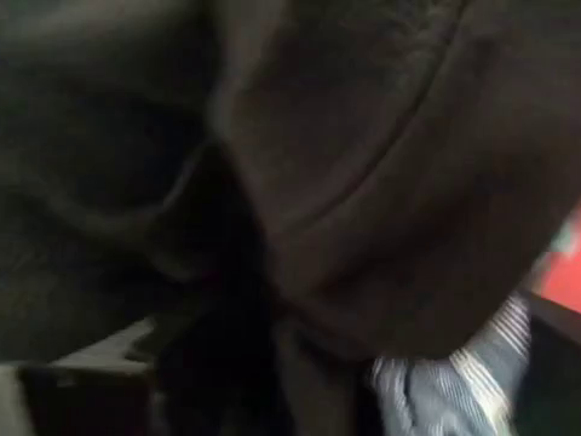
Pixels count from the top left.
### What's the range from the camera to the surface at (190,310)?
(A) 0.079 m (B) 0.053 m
(A)

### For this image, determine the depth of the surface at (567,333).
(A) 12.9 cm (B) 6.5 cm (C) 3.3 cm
(B)

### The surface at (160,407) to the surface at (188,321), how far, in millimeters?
15 mm.

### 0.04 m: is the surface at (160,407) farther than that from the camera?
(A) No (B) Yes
(B)

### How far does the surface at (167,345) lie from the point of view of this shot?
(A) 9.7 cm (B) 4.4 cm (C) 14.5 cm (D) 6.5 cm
(D)

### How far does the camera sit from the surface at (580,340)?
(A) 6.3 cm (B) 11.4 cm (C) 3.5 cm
(A)

